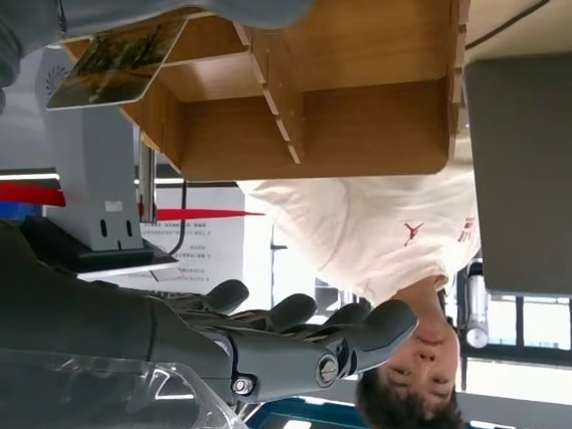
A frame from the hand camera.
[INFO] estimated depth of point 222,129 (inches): 12.7
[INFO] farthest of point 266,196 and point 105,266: point 105,266
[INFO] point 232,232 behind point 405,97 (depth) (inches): 209.5
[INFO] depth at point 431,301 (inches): 35.4
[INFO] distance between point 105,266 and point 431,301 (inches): 32.7
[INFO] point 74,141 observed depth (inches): 46.6
